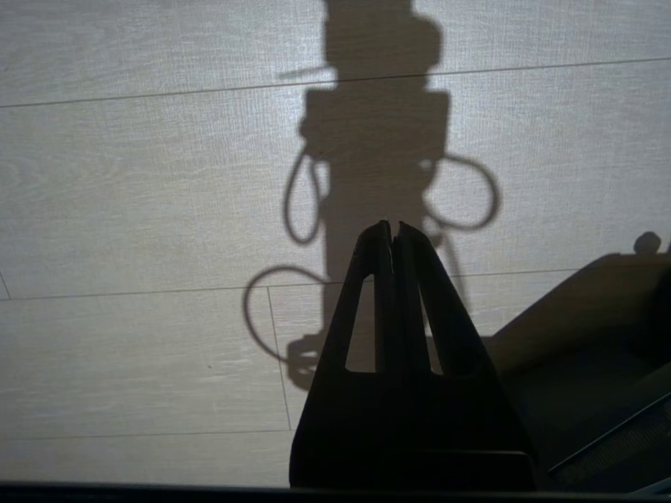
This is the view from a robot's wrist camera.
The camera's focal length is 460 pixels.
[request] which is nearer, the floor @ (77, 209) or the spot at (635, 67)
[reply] The spot at (635, 67).
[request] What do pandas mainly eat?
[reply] Bamboo
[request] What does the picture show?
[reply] A black two-fingered gripper points over a pale plank floor, with a dark shadow with cable-like loops cast across it.
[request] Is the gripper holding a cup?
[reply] No
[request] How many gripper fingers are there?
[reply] Two
